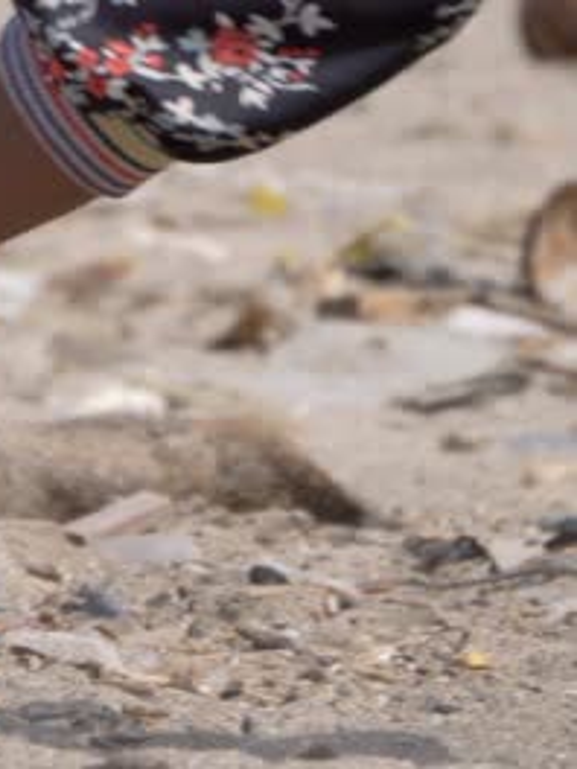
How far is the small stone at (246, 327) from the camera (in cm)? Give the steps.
Opposite edges: (208, 346), (294, 322)
Physical span ≈ 14.7 cm
Span in the image = √((294 - 208)² + (346 - 322)²) = 89 px
Focal length ≈ 5650 px
Distance = focal length × physical span / span in the image = 5650 × 14.7 / 89 = 933.2 cm
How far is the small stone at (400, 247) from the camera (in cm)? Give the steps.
Opposite edges: (337, 263), (465, 279)
Physical span ≈ 23.2 cm
Span in the image = √((465 - 337)² + (279 - 263)²) = 129 px
Distance = focal length × physical span / span in the image = 5650 × 23.2 / 129 = 1016.1 cm
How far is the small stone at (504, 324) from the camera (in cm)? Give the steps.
Opposite edges: (447, 314), (551, 334)
Physical span ≈ 17.6 cm
Span in the image = √((551 - 447)² + (334 - 314)²) = 106 px
Distance = focal length × physical span / span in the image = 5650 × 17.6 / 106 = 938.1 cm
